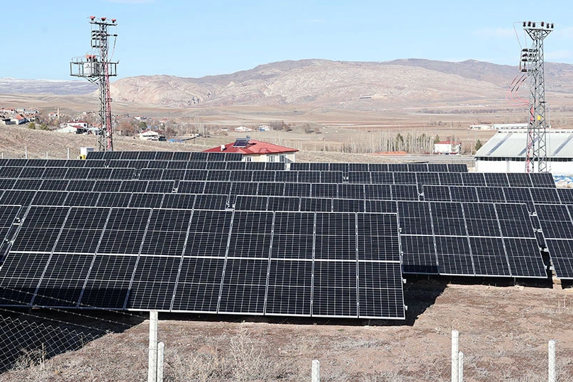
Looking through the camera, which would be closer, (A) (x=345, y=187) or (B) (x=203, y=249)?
(B) (x=203, y=249)

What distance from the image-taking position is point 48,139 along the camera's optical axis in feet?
256

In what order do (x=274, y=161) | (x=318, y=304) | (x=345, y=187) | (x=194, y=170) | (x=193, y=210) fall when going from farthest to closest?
(x=274, y=161) > (x=194, y=170) > (x=345, y=187) > (x=193, y=210) > (x=318, y=304)

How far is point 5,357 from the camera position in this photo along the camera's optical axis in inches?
513

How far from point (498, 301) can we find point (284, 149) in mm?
43360

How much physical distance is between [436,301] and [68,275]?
24.7 ft

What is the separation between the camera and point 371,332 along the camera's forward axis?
15.1 meters

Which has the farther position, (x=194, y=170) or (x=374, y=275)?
(x=194, y=170)

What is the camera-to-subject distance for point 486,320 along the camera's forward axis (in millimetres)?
16436

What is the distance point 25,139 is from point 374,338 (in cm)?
6704

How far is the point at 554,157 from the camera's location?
2562 inches

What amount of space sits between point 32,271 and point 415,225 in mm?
9653

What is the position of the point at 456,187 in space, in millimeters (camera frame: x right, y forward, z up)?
(5348, 26813, 111)

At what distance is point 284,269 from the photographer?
16006 mm

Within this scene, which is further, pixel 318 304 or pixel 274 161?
pixel 274 161

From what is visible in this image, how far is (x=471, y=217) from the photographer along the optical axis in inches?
850

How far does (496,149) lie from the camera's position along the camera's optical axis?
68136 mm

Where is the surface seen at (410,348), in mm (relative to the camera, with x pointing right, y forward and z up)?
(2064, 14141, -2612)

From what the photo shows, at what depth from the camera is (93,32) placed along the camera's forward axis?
158ft

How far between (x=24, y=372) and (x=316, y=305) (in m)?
5.18

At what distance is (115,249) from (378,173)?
17881 mm

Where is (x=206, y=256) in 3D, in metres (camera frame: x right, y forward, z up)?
(-1.53, 16.39, -1.25)

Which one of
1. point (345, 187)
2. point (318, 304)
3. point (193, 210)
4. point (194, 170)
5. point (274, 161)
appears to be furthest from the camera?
point (274, 161)
